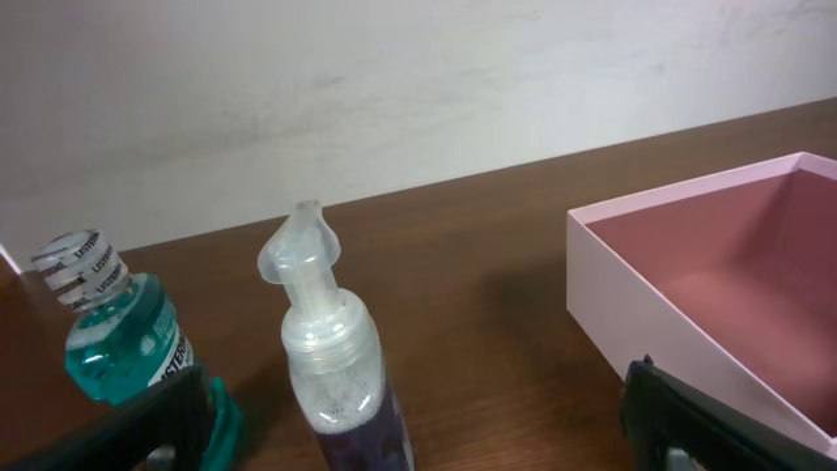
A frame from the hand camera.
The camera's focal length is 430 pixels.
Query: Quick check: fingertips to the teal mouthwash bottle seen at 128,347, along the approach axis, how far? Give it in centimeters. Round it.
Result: Approximately 10 cm.
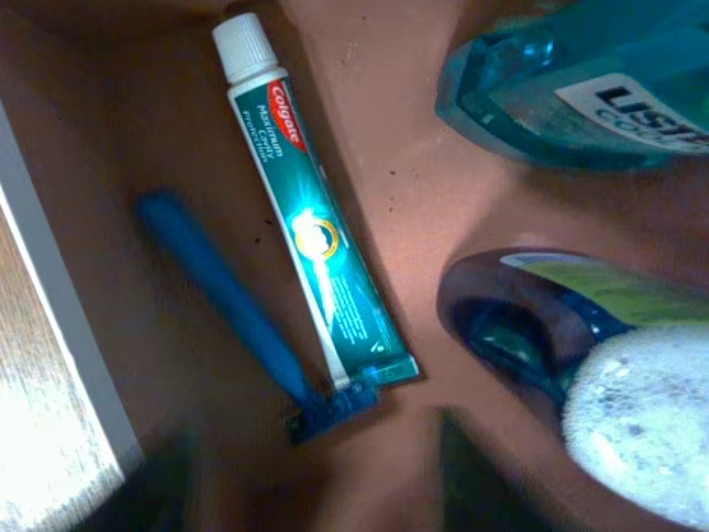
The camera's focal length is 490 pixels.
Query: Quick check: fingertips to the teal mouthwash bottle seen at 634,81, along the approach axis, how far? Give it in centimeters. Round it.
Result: Approximately 3 cm.
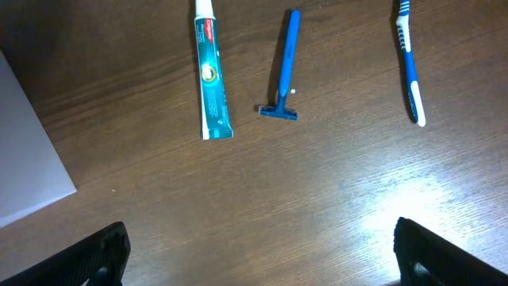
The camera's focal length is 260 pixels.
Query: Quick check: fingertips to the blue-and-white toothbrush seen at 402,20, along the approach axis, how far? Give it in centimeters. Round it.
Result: Approximately 23 cm.
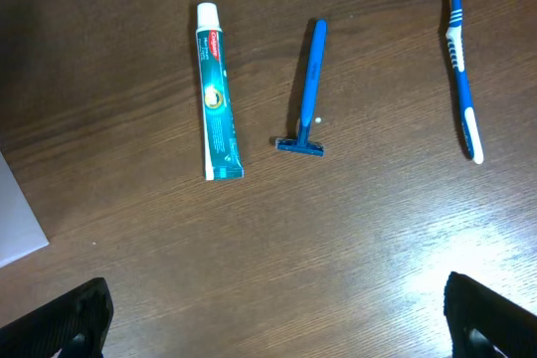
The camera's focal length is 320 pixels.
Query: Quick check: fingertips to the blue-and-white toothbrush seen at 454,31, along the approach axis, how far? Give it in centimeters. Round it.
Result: Approximately 23 cm.
